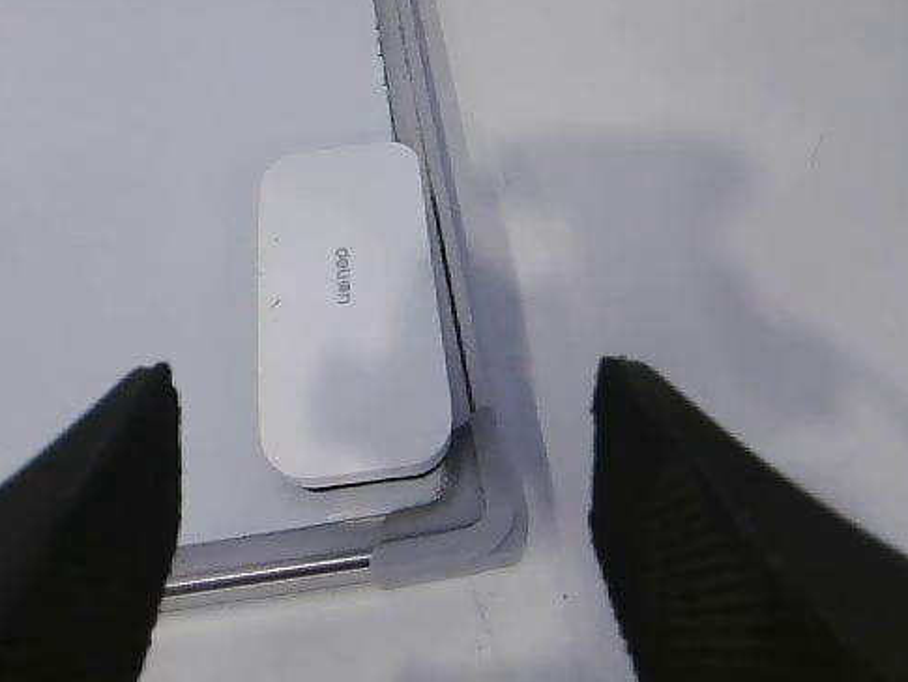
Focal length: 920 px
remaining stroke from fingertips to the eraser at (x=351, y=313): 155 millimetres.
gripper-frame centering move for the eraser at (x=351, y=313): Left by 7 millimetres and down by 72 millimetres.
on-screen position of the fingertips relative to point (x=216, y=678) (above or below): Above.
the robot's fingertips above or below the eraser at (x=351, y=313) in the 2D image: Below.
